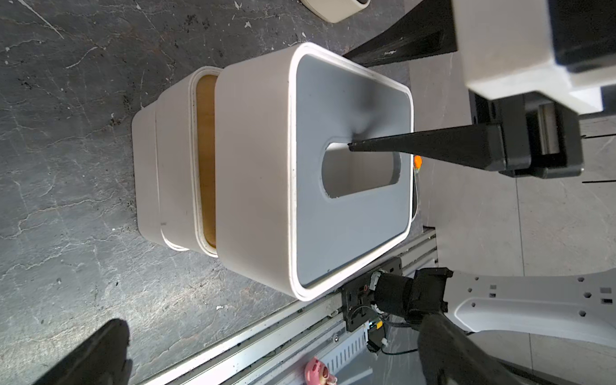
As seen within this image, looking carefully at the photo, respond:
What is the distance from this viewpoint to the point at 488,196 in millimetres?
720

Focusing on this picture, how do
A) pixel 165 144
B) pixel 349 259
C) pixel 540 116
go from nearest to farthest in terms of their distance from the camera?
pixel 540 116 → pixel 349 259 → pixel 165 144

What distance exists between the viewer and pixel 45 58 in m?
0.211

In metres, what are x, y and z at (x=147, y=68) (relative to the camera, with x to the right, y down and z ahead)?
(-0.157, -0.113, 0.271)

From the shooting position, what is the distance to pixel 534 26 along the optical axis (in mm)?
76

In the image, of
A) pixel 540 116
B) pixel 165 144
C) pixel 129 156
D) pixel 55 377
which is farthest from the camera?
pixel 129 156

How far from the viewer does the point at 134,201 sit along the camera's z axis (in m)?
0.264

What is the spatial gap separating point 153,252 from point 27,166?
12.1 centimetres

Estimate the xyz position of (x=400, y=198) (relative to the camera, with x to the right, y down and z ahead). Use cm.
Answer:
(6.8, 0.3, 23.9)

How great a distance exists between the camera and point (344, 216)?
7.02 inches

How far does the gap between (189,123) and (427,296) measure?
428 millimetres

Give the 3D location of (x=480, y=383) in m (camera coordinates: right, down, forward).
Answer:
(0.039, 0.041, 0.078)

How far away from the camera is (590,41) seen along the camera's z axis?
7.2 centimetres

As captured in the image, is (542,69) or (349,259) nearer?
(542,69)

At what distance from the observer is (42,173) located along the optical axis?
21.2 centimetres

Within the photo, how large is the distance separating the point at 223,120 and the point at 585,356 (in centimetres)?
81.7

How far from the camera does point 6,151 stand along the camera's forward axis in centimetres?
19.6

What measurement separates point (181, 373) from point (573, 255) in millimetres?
716

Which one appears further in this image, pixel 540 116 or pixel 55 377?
pixel 540 116

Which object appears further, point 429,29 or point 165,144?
point 165,144

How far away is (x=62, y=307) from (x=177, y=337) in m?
0.108

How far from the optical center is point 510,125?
0.142 meters

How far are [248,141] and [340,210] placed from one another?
63mm
